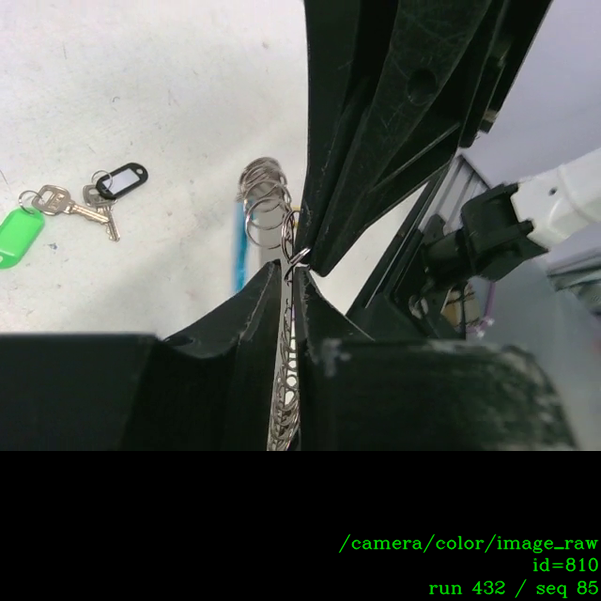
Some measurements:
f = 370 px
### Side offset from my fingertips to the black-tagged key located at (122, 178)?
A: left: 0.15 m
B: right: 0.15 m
A

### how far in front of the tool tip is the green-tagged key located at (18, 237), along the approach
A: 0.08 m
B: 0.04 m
A

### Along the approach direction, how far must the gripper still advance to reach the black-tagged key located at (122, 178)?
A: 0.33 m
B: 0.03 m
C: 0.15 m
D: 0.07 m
C

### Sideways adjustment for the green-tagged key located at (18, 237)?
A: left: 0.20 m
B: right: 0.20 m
A

